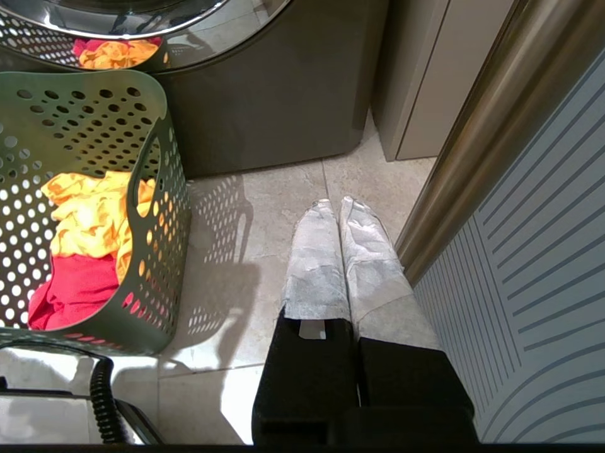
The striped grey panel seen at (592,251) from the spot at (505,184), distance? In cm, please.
8 cm

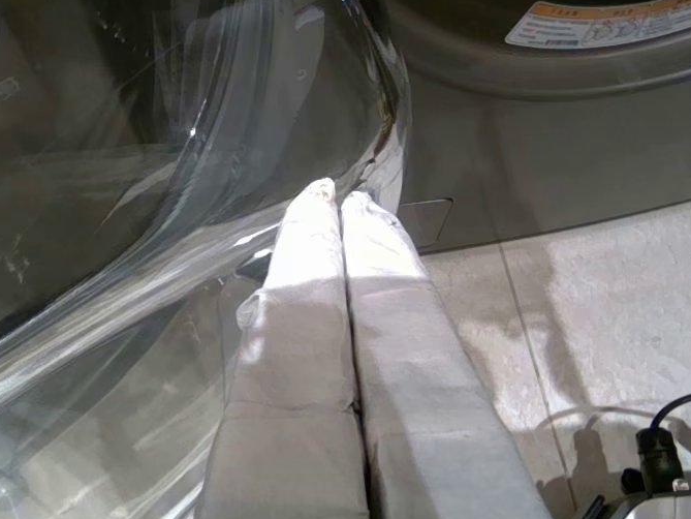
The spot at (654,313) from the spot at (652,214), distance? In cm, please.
13 cm

